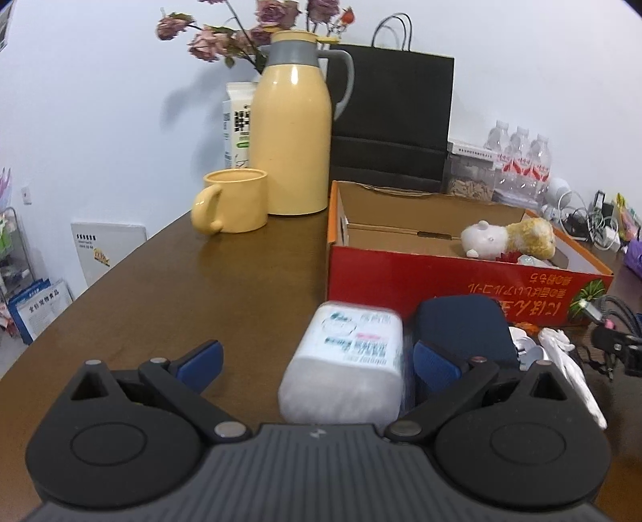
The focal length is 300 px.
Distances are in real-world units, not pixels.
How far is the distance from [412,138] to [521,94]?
364mm

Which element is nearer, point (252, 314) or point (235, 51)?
point (252, 314)

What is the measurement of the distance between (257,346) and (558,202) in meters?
0.777

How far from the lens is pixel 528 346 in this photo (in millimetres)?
193

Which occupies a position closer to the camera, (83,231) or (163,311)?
(163,311)

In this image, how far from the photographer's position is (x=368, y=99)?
1.708ft

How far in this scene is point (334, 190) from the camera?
1.190 feet

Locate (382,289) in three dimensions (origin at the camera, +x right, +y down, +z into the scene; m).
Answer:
(0.050, 0.017, 0.235)

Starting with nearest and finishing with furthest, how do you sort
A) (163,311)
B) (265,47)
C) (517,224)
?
1. (163,311)
2. (517,224)
3. (265,47)

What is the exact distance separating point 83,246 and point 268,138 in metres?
0.988

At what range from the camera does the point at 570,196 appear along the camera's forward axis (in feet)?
1.836

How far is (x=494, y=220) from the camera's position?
425 millimetres

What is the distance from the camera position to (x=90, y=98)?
64.7cm

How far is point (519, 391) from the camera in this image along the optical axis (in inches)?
2.68

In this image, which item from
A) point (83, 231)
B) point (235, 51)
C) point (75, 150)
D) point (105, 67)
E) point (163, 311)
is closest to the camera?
point (163, 311)

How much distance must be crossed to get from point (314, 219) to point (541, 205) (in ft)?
1.976

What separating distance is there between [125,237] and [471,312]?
40.51 inches

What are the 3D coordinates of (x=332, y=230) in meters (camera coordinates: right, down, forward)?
(0.010, -0.031, 0.245)

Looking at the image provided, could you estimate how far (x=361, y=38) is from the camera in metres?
0.537

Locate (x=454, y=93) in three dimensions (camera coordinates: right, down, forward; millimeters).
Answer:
(319, -411, 569)

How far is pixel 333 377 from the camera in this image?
0.150m

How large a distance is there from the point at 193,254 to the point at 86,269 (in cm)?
100.8

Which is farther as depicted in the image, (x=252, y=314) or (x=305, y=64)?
(x=305, y=64)
